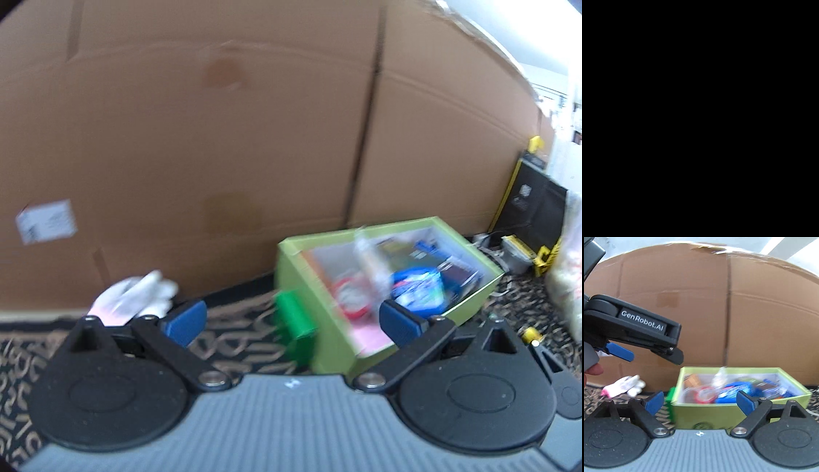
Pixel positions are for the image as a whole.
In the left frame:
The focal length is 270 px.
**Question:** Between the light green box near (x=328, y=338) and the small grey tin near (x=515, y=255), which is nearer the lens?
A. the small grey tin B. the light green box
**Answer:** B. the light green box

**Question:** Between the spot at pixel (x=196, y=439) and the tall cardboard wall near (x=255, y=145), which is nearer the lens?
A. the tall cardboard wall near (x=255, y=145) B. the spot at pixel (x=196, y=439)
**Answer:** B. the spot at pixel (x=196, y=439)

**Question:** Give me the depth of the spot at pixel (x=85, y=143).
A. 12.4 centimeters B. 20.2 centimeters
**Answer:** B. 20.2 centimeters

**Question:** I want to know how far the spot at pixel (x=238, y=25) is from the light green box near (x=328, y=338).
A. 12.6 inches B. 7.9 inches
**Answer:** A. 12.6 inches

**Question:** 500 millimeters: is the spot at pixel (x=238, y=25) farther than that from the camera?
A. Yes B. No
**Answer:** B. No

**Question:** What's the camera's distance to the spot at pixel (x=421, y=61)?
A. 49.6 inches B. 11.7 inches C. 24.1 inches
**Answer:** B. 11.7 inches

